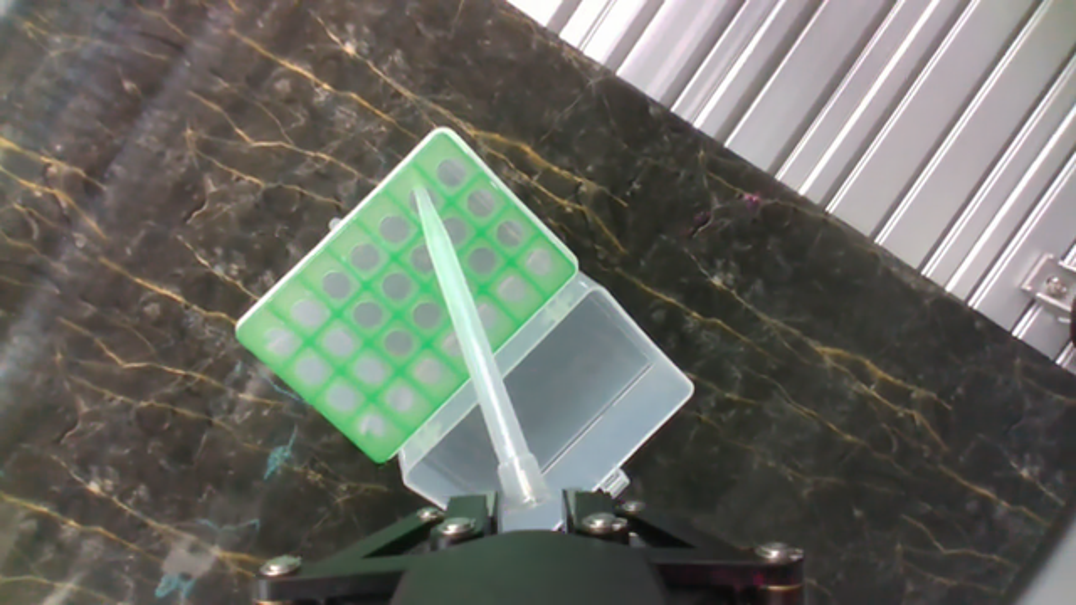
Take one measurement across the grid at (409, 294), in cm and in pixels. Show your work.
Real size ≈ 12.2 cm
Endpoints: (305, 399), (511, 193)
Size in the image = √((511 - 305)² + (399 - 193)²) = 291 px
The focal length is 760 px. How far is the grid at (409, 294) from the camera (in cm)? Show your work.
Distance from the camera = focal length · real size / size in the image = 760 · 12.2 / 291 = 31.9 cm
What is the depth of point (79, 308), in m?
0.431
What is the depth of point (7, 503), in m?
0.439
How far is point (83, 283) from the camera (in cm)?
42.9
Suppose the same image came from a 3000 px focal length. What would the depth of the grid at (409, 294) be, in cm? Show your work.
Distance from the camera = focal length · real size / size in the image = 3000 · 12.2 / 291 = 125.8 cm
